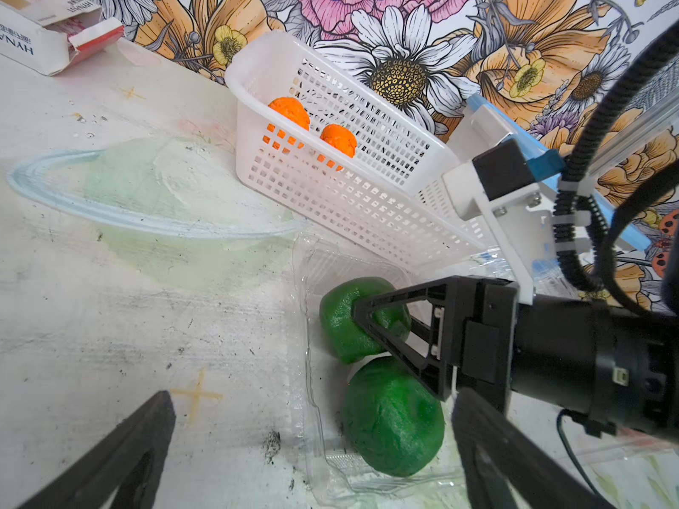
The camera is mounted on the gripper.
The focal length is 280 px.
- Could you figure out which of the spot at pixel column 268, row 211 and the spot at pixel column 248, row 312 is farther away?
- The spot at pixel column 268, row 211.
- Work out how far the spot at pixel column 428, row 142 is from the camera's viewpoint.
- 19 inches.
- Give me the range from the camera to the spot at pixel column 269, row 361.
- 9 inches.
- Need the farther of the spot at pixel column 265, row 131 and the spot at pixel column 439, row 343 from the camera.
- The spot at pixel column 265, row 131.
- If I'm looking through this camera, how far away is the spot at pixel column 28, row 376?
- 6 inches.
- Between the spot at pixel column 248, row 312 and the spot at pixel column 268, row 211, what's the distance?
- 5 inches.
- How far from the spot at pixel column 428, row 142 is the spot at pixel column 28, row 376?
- 21 inches.
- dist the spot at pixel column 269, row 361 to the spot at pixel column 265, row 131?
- 7 inches.
